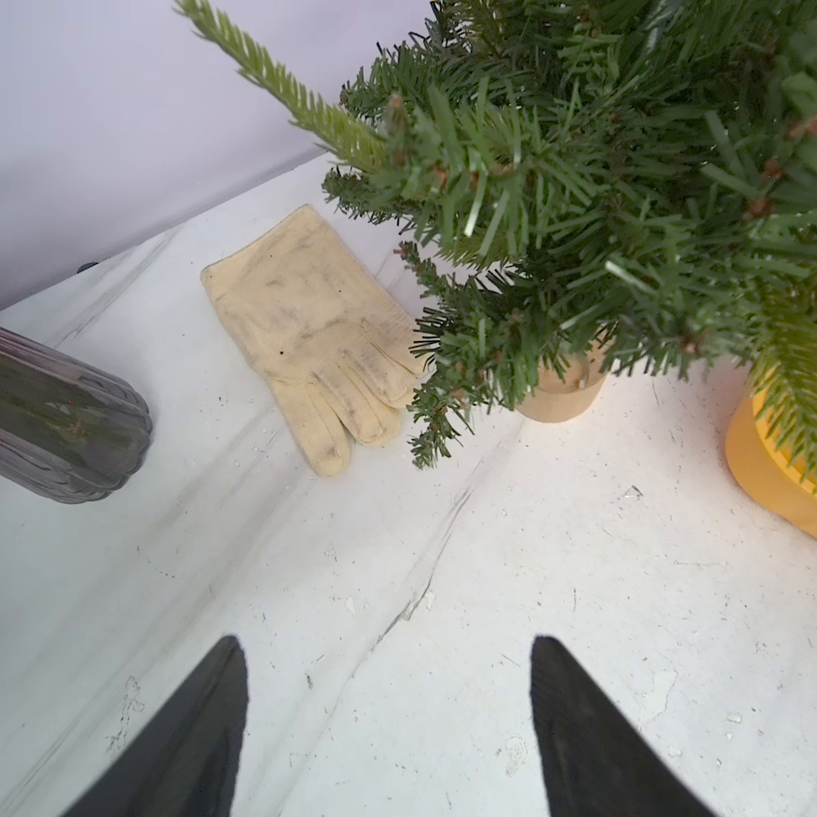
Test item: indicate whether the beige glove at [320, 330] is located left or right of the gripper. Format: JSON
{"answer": "left"}
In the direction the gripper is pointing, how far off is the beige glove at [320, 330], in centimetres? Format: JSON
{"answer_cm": 33.0}
